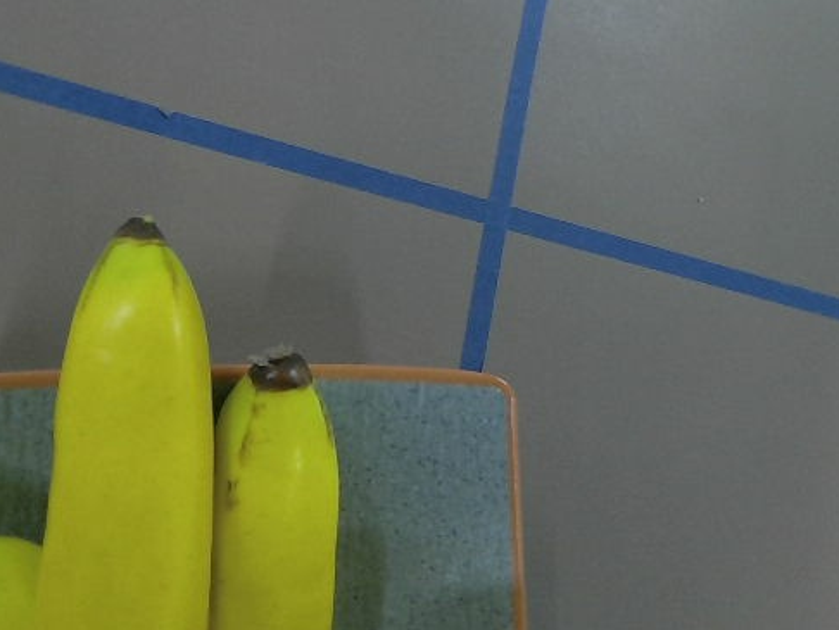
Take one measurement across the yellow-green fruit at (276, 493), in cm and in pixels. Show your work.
True size ~ 3.2 cm
Endpoints: (216, 492), (337, 496)
Size in pixels = sqrt((337 - 216)**2 + (496 - 492)**2) = 121 px
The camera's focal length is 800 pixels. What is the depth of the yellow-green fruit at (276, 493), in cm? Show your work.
Distance from the camera = focal length * true size / size in pixels = 800 * 3.2 / 121 = 21.2 cm
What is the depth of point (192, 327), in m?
0.211
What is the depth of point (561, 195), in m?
0.342
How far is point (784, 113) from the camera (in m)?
0.389
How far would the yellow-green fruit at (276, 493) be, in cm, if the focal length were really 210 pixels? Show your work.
Distance from the camera = focal length * true size / size in pixels = 210 * 3.2 / 121 = 5.6 cm
